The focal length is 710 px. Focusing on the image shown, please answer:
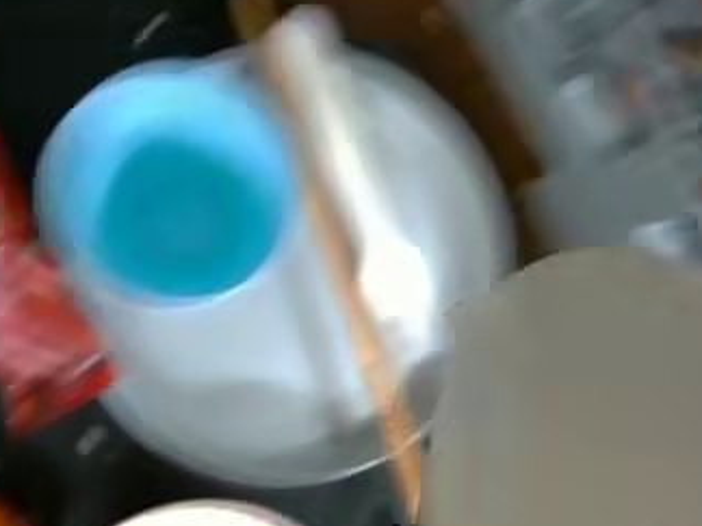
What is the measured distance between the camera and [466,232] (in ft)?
1.081

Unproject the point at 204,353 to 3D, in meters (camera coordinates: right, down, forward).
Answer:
(-0.062, 0.039, 0.309)

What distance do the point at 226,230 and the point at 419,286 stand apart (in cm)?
9.1

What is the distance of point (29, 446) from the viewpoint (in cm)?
29.4

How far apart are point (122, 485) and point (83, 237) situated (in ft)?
0.342

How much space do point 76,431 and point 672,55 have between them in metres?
0.340

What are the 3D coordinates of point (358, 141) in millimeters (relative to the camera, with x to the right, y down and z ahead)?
(4, -56, 328)

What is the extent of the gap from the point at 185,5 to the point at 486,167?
155 mm

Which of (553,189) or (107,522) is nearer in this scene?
(107,522)

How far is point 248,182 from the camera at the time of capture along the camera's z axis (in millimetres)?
303

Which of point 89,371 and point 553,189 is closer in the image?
point 89,371

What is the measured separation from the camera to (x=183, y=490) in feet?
0.997

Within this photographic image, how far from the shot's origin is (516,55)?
35.1 cm

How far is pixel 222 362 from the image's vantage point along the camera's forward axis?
30.9cm

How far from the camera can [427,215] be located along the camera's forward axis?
33.1 cm

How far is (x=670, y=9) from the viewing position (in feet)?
1.184

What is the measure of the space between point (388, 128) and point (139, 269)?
0.128 m

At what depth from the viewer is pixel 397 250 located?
329 mm

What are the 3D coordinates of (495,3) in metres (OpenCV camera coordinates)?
(0.072, -0.130, 0.350)

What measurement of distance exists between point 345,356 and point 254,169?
0.300 feet
